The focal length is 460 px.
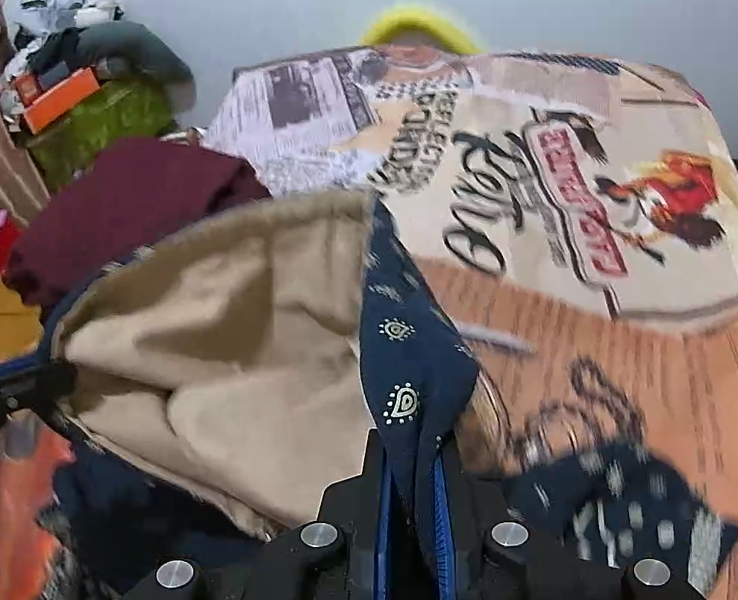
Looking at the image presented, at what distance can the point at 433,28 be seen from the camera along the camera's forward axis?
119.4 cm

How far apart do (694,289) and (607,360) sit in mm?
139

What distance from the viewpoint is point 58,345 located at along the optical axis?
0.193 m

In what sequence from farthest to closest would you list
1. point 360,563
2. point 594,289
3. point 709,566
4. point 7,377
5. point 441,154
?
point 441,154, point 594,289, point 7,377, point 709,566, point 360,563

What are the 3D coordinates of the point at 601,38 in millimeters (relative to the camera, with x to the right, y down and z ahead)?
(652, -779, 1063)

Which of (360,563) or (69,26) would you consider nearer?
(360,563)

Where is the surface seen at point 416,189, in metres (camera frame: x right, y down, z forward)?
(0.048, -0.115, 0.468)

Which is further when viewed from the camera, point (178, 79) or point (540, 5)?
point (178, 79)

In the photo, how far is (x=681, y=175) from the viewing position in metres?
0.449

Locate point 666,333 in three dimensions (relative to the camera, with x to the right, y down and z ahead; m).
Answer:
(0.235, 0.023, 0.310)

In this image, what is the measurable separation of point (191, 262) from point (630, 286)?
0.337 metres

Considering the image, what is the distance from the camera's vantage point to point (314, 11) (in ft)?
4.130

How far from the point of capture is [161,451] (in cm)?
19.2

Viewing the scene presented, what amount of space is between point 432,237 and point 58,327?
0.937ft

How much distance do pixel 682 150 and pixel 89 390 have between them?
2.132 feet

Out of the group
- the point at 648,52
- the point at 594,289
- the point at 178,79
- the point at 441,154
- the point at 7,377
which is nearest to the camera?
the point at 7,377

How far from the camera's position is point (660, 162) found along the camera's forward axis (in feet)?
1.532

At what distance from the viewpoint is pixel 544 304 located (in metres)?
0.332

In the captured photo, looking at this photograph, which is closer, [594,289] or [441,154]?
[594,289]

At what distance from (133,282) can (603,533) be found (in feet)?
0.829

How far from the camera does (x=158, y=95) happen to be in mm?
1546

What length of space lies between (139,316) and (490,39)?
134.0 centimetres

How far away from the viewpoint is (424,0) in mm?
1152
